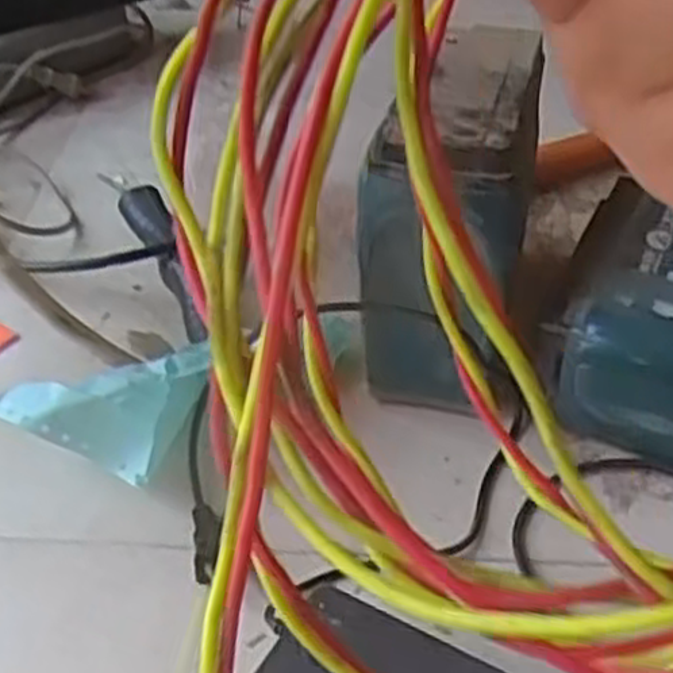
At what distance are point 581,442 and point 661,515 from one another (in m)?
0.062

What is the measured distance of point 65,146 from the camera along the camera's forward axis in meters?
0.847

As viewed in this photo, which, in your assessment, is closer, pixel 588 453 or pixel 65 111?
pixel 588 453

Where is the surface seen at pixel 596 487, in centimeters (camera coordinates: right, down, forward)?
(14.6, 8.5, 57.1)

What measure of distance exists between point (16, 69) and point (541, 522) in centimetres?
57.7

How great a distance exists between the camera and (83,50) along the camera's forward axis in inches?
33.91

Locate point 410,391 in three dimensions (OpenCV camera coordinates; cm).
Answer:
(4.4, 3.2, 60.2)

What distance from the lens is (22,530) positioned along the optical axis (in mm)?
550

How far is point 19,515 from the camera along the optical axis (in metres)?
0.557

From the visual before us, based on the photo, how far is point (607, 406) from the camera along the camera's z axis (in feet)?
1.804

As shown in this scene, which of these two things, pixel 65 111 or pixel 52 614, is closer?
pixel 52 614

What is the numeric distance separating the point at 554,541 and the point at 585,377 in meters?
0.088

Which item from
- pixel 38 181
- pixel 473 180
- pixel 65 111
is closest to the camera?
pixel 473 180

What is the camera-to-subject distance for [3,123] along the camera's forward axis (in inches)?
33.50

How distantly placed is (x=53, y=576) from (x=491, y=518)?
0.758ft

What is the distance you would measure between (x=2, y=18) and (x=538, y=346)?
22.35 inches

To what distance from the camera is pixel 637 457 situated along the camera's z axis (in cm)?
57.2

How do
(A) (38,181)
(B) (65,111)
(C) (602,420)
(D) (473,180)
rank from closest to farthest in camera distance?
(D) (473,180) < (C) (602,420) < (A) (38,181) < (B) (65,111)

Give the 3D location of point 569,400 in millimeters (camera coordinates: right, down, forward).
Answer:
(131, 36, 570)

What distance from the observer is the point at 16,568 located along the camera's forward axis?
0.534 metres

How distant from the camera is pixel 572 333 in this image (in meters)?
0.540

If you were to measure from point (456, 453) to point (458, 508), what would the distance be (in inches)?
1.49

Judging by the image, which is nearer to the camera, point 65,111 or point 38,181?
point 38,181
